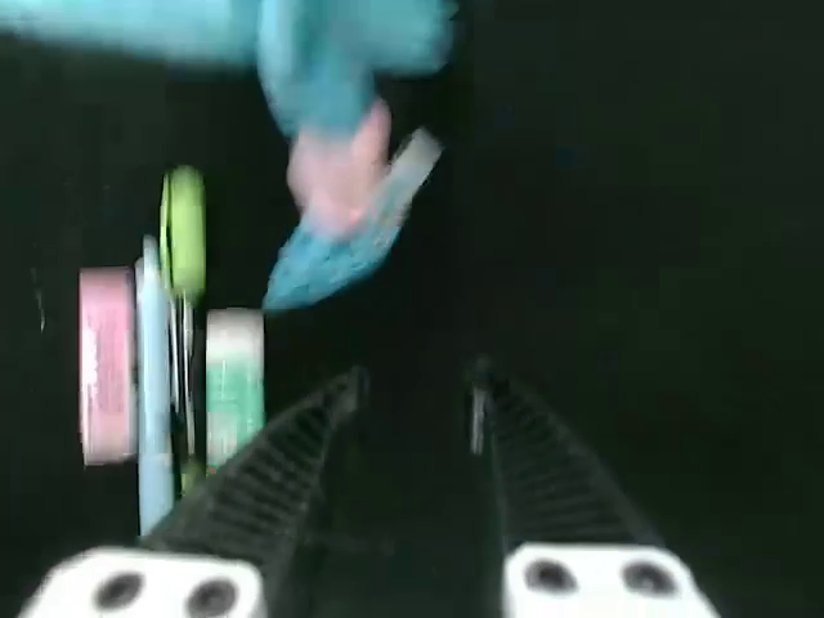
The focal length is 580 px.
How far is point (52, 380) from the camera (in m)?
0.208
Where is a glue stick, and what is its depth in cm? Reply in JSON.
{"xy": [236, 415], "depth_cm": 20.9}
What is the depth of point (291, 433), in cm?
10.9
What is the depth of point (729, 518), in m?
0.217
